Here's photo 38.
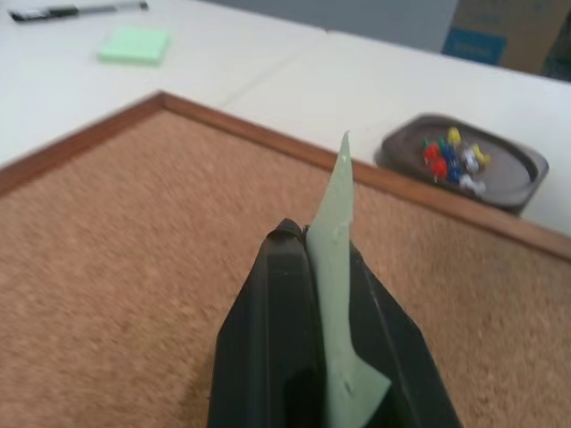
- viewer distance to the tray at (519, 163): 277 mm.
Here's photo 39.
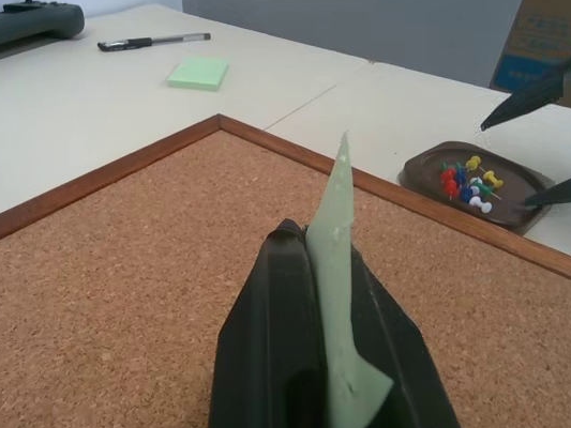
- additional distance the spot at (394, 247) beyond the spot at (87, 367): 75 mm.
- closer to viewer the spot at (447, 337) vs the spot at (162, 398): The spot at (162, 398).
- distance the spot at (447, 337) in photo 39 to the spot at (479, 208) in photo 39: 114 mm.
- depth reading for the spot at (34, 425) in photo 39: 141 mm.
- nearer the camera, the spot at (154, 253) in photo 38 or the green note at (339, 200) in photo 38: The green note at (339, 200) in photo 38.
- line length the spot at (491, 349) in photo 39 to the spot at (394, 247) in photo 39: 69 mm.
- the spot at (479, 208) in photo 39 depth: 272 mm.
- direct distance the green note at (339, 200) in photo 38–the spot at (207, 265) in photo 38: 103 mm.
